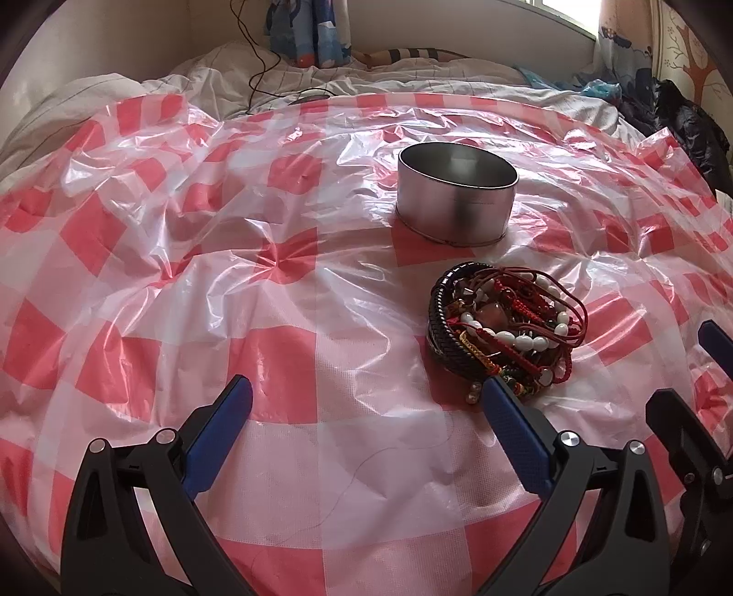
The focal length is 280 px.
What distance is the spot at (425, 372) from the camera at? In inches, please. I'd estimate 5.5 inches.
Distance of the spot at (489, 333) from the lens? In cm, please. 12.8 centimeters.
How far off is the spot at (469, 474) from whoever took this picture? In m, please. The spot at (469, 474) sits about 0.097 meters away.
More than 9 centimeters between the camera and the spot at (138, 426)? Yes.
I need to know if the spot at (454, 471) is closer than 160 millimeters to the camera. Yes.
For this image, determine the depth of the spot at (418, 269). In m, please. Its depth is about 0.189 meters.
